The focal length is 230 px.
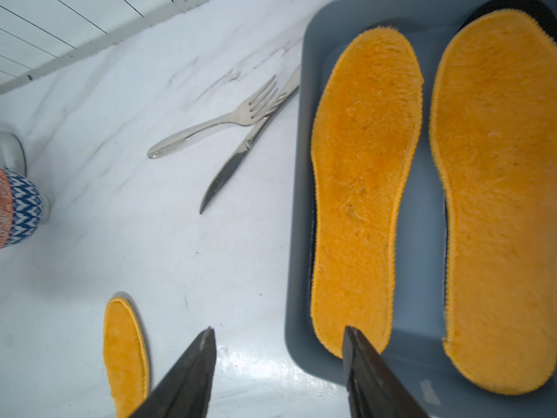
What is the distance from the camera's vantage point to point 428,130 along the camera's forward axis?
190mm

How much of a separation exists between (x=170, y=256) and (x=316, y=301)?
0.193 m

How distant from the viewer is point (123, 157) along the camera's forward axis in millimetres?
323

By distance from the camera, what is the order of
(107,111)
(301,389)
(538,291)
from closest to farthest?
1. (538,291)
2. (301,389)
3. (107,111)

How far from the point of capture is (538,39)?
0.476 feet

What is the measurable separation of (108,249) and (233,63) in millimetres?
288

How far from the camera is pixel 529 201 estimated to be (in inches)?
5.75

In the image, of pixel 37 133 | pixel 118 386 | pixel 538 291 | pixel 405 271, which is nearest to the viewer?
pixel 538 291

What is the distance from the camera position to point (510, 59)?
0.491 ft

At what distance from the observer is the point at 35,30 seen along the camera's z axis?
0.360 m

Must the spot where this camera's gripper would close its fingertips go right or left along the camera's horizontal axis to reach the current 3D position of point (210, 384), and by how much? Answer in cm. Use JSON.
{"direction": "left", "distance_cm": 2.7}

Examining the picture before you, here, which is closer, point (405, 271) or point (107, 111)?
point (405, 271)

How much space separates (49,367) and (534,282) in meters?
0.619

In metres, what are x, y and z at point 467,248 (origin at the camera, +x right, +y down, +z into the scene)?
(0.129, 0.025, 0.158)

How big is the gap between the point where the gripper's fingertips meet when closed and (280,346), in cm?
16.1

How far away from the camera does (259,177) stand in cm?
24.6

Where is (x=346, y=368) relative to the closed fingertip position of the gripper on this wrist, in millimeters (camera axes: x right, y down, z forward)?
(27, 10, 1)

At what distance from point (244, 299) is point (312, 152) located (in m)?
0.159

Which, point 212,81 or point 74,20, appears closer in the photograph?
point 212,81

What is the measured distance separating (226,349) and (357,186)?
21.5 cm

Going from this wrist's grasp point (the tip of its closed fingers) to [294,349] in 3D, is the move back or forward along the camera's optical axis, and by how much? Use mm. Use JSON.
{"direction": "forward", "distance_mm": 93}

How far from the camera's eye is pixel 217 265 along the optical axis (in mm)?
265

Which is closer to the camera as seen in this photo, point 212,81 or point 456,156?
point 456,156

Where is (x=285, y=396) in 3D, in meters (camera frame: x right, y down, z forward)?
(0.008, 0.174, 0.233)

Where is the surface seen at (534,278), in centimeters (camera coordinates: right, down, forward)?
(16.0, 4.1, 14.5)

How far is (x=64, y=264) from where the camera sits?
1.217 ft

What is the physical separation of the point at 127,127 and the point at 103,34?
17.6cm
